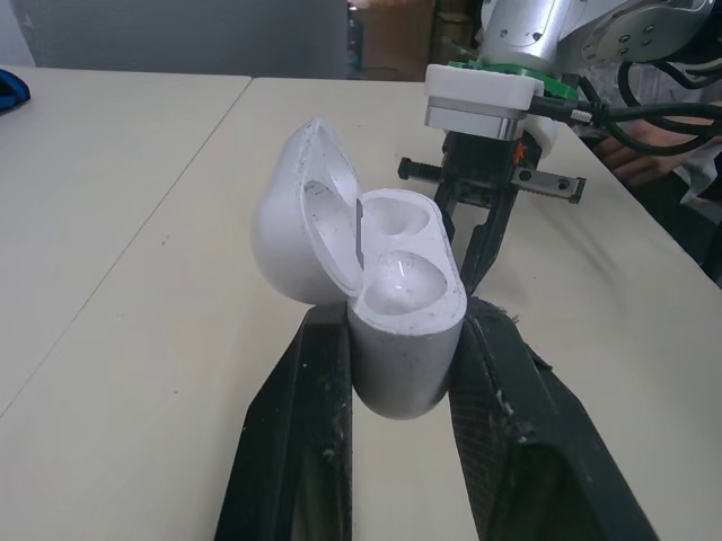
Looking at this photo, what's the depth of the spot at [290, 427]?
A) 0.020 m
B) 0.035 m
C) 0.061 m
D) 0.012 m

C) 0.061 m

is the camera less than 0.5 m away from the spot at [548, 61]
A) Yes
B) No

A) Yes

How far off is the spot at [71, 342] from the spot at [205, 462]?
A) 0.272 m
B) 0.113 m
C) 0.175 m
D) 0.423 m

B) 0.113 m

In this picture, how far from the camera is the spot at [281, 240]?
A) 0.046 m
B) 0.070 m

B) 0.070 m

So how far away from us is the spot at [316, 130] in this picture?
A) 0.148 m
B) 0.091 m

B) 0.091 m

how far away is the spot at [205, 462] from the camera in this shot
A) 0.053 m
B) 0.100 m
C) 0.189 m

C) 0.189 m

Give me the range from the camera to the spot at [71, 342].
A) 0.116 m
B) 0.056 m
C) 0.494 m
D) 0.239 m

D) 0.239 m

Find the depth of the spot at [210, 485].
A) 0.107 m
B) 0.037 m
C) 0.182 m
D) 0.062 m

C) 0.182 m

